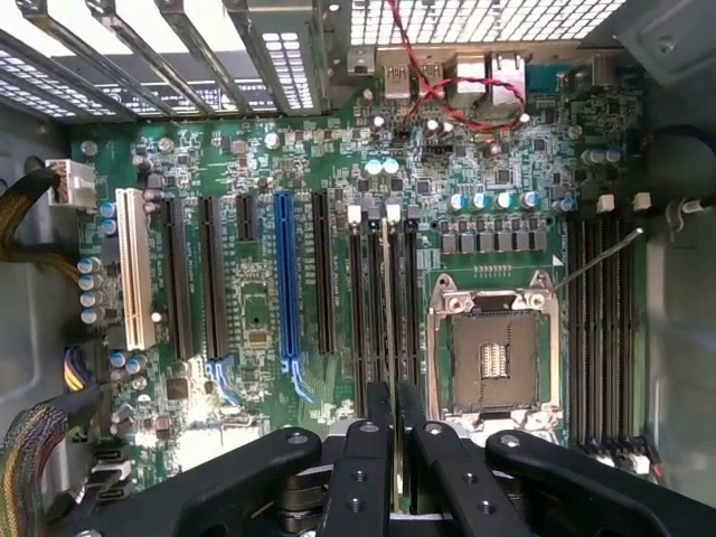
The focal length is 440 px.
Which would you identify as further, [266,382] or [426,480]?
[266,382]

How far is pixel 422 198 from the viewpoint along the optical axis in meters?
0.250

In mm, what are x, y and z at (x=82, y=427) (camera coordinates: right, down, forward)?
(-136, 76, 216)

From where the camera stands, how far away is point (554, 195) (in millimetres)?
250

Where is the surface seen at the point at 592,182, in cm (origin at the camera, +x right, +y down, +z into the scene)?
(13.6, -5.2, 25.2)

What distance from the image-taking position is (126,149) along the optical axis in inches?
9.56

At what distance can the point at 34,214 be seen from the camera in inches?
8.72

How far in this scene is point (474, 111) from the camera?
0.804 feet

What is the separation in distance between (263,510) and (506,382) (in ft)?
0.640

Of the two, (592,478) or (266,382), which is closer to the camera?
(592,478)

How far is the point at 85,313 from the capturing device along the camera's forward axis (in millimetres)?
238

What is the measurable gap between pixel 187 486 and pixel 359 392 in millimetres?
176

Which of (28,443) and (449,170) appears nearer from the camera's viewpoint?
(28,443)

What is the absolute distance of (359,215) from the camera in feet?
0.760

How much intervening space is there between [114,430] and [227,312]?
8.8 centimetres

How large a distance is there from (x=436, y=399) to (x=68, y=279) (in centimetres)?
21.9

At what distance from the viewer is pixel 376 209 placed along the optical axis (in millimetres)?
231
